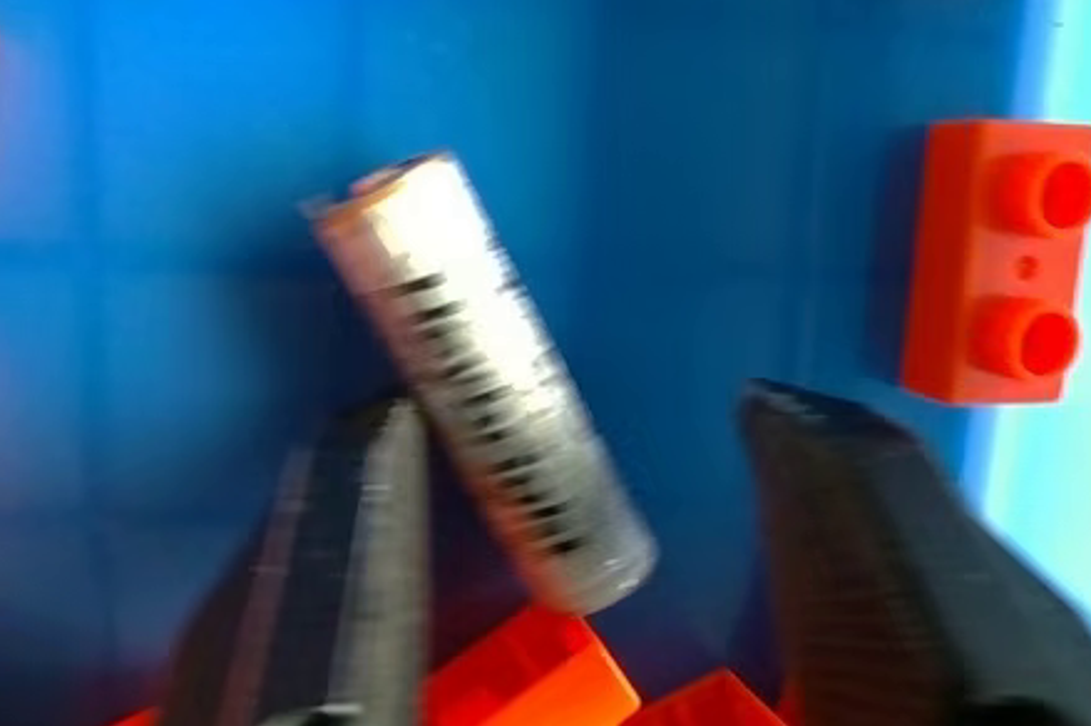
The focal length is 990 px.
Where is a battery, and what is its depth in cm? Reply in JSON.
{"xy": [413, 242], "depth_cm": 9.0}
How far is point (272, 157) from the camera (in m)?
0.099
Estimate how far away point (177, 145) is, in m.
0.097
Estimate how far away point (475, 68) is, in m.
0.101
